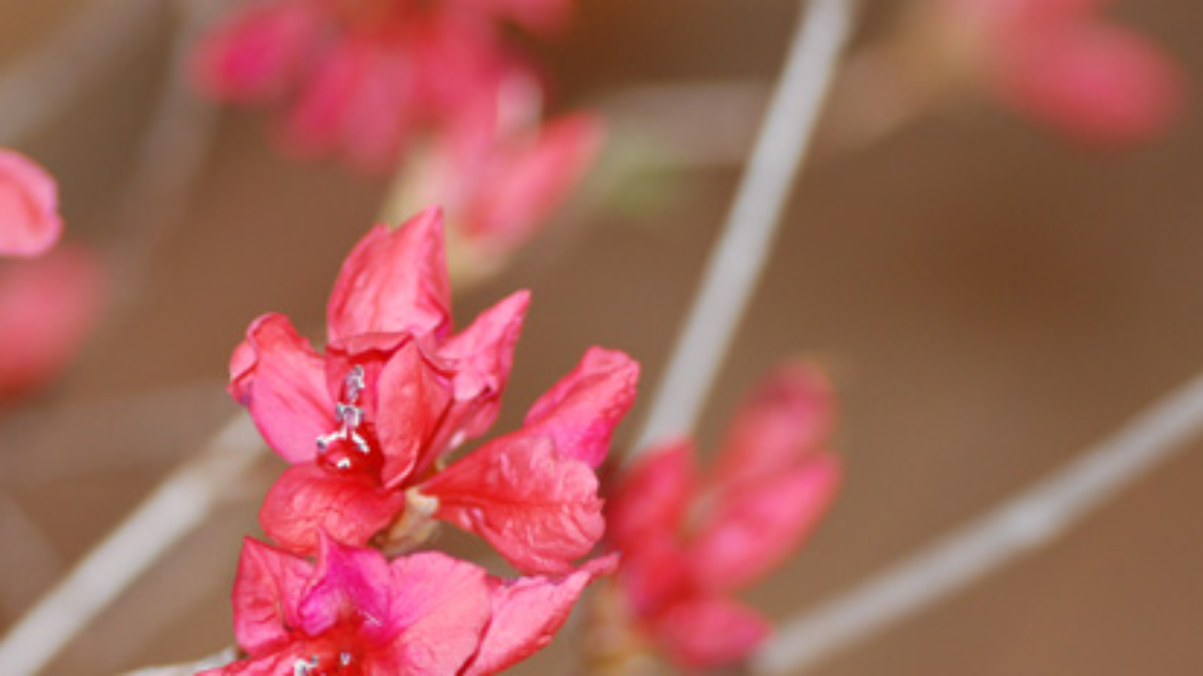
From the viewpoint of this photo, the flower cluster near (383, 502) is 13.4 cm away.
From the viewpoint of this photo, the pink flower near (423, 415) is 13.2 cm away.
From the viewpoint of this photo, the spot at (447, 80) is 22.9 cm away.
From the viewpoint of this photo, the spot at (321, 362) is 13.5 cm away.
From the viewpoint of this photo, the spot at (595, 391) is 13.4 cm away.
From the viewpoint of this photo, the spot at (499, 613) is 13.1 cm away.
